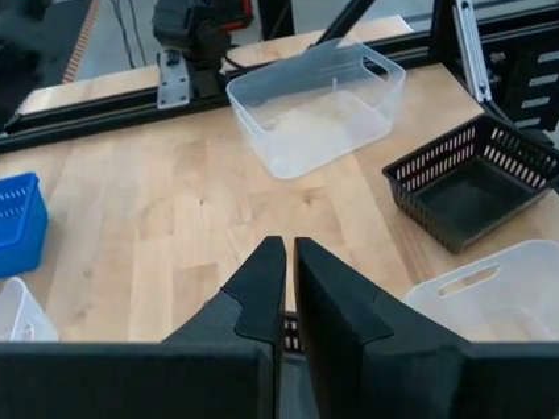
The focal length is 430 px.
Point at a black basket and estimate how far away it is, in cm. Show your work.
Position in the image: (481, 170)
Edges: (411, 217), (529, 137)
Apparent span = sqrt((529 - 411)^2 + (217 - 137)^2) = 143 px
True span ≈ 14.9 cm
Depth = focal length * true span / apparent span = 430 * 14.9 / 143 = 44.8 cm
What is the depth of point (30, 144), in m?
0.663
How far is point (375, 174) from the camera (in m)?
0.511
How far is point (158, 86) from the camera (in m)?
0.687
